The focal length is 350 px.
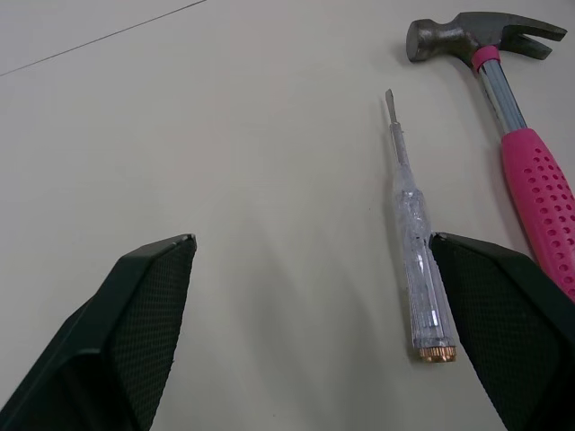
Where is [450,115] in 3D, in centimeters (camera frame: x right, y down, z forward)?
(8.5, -5.2, 18.2)

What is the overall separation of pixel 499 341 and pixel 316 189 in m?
0.106

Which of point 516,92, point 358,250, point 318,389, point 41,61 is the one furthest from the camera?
point 41,61

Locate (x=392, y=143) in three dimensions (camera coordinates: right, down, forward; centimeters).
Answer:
(5.3, -3.6, 17.6)

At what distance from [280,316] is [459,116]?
0.137 metres

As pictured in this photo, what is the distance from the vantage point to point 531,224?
143 millimetres

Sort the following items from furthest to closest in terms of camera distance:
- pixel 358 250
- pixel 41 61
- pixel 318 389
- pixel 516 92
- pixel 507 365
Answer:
pixel 41 61
pixel 516 92
pixel 358 250
pixel 318 389
pixel 507 365

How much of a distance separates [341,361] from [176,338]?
0.069 m

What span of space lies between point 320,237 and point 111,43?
0.197m

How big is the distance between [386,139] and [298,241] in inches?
2.79

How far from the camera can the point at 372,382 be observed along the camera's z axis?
0.126 m

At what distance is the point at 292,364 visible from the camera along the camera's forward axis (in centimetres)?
13.1

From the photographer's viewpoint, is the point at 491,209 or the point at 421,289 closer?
the point at 421,289

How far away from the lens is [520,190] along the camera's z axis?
148 mm

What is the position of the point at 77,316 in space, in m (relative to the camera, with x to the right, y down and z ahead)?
(-0.036, 0.018, 0.061)

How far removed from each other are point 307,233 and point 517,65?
15.9 cm

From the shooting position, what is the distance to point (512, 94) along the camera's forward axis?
0.171 metres

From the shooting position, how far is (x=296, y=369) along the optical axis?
130 millimetres

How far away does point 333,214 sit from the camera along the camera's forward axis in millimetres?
159

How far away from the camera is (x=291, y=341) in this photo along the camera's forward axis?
134 mm

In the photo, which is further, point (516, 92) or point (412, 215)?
point (516, 92)

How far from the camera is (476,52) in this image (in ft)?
0.602

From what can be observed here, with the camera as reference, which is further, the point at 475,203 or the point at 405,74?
the point at 405,74
